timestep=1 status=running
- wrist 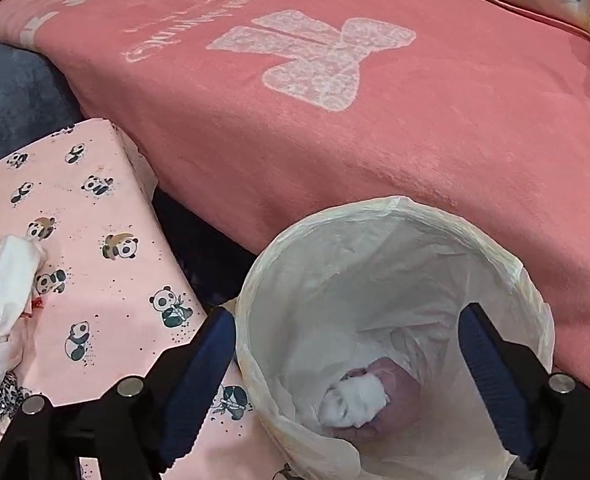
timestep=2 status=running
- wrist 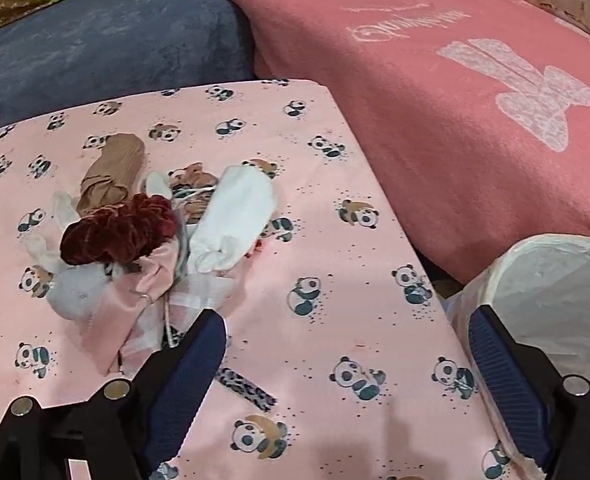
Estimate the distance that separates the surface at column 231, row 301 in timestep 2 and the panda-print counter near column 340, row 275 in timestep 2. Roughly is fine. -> 3 in
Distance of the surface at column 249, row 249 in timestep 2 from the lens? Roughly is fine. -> 11 in
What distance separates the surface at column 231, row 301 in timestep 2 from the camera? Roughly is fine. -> 11 in
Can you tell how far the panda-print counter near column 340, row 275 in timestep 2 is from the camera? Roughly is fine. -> 11 in
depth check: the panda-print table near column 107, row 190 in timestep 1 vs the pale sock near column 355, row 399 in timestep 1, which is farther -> the pale sock
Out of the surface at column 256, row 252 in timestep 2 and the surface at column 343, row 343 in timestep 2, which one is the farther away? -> the surface at column 256, row 252 in timestep 2
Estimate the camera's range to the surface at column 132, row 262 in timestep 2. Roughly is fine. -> 9 in
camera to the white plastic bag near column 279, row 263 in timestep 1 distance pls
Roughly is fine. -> 12 in
